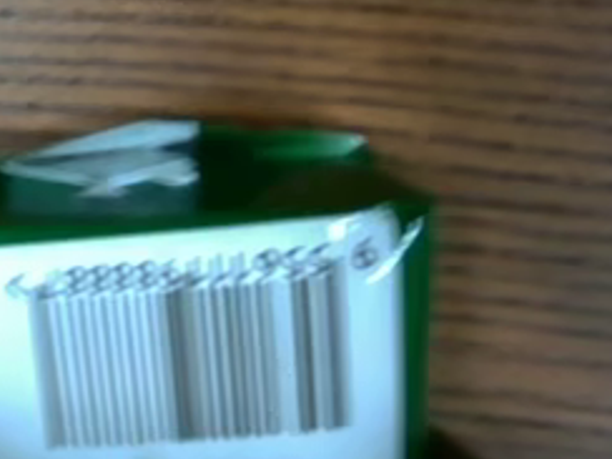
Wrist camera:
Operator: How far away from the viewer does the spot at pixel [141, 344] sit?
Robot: 0.070 metres.
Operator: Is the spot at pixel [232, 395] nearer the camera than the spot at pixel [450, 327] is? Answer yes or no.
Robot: Yes.
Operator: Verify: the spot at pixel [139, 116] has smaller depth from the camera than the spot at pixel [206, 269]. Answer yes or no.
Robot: No.
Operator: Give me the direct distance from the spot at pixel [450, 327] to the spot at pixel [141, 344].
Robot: 0.047 metres.
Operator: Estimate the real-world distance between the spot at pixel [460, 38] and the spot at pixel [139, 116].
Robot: 0.037 metres.
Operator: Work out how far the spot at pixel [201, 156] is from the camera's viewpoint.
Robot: 0.088 metres.
